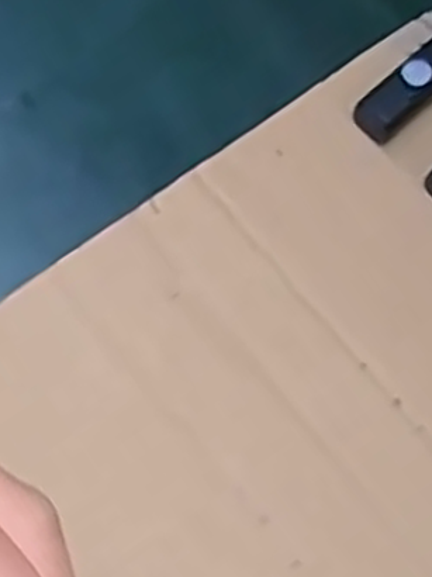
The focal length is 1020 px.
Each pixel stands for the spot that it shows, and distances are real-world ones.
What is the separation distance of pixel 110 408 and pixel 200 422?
0.03 m

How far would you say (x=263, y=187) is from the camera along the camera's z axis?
0.34 metres

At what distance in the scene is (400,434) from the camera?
0.31 m

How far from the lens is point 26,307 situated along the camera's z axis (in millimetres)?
312

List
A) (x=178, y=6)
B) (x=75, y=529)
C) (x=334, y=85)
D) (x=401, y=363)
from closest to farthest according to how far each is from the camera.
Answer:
(x=75, y=529), (x=401, y=363), (x=334, y=85), (x=178, y=6)

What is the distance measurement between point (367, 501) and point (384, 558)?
17 mm

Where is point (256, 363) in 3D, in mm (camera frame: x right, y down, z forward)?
(13, 23, 315)

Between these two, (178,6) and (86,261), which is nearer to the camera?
(86,261)

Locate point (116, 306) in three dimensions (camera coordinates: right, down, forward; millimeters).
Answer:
(-31, 6, 316)

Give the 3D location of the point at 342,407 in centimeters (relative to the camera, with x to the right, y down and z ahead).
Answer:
(3.9, 3.7, 31.3)

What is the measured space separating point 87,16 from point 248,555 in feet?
0.75

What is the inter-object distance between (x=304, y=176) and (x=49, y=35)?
128 mm

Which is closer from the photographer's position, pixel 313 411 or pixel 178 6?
pixel 313 411

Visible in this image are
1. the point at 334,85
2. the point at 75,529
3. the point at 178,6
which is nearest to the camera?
the point at 75,529

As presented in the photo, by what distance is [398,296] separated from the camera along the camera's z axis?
1.083 ft

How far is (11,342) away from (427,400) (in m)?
0.13

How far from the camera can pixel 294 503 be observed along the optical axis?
30.1 cm

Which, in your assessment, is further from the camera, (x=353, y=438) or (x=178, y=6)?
(x=178, y=6)

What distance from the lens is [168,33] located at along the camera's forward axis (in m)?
0.41

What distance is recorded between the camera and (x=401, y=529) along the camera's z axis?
30.2 cm

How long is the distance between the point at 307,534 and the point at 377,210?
0.11 meters

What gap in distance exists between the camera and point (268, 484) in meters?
0.30

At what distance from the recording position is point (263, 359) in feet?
1.04
